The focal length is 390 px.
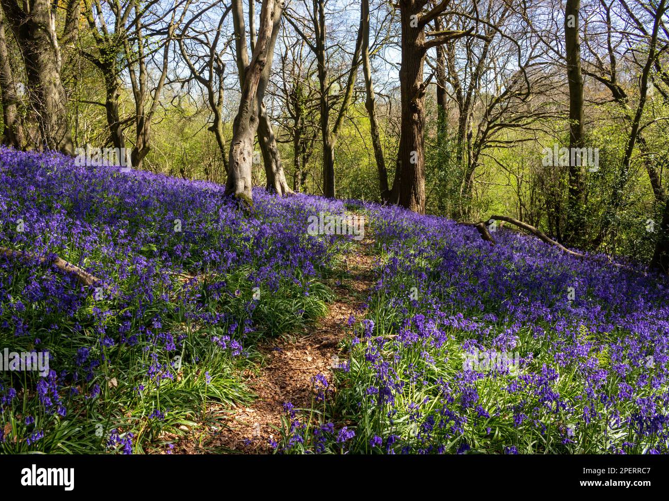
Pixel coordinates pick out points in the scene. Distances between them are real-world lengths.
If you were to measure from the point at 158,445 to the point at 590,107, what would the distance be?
20.4 metres

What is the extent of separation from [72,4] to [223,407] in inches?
652

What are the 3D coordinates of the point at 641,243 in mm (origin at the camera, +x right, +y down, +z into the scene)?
(7264, -167, 9304)

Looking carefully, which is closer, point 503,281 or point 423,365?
point 423,365

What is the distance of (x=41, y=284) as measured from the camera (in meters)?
3.38

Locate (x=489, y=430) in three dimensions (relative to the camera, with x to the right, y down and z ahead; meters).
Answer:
(1.03, 1.20, 2.62)

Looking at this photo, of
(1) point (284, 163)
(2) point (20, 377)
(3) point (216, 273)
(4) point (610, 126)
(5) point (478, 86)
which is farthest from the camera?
(1) point (284, 163)

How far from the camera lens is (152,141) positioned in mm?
25759

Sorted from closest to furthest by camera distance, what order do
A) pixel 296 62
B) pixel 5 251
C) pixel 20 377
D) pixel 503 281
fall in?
pixel 20 377 < pixel 5 251 < pixel 503 281 < pixel 296 62

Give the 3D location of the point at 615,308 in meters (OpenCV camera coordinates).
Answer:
(4.15, 0.87, 5.81)

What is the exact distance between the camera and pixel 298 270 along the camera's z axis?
5138 millimetres

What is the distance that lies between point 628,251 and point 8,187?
41.6 feet

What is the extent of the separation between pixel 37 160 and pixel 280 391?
6.74 m

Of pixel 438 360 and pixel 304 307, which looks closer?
pixel 438 360

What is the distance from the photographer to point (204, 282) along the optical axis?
4.25m

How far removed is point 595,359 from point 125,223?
5.26m

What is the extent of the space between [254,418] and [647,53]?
44.0 ft

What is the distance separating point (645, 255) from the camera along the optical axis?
9226 millimetres

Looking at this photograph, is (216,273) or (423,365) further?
(216,273)

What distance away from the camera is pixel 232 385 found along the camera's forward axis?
129 inches

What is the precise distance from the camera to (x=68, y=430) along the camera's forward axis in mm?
2314

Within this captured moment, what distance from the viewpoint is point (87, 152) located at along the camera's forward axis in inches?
534

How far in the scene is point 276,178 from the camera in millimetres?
12076
